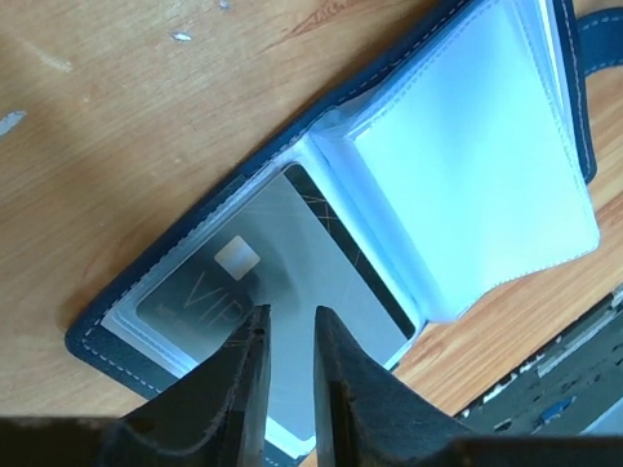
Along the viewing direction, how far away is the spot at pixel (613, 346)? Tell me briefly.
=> 0.315 metres.
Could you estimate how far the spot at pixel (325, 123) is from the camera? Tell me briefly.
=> Looks like 0.134 metres.
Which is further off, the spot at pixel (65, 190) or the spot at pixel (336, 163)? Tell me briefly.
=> It would be the spot at pixel (336, 163).
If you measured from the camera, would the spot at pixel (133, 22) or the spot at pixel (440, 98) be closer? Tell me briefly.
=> Looks like the spot at pixel (133, 22).
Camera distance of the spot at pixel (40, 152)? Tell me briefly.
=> It's roughly 0.107 metres from the lens.
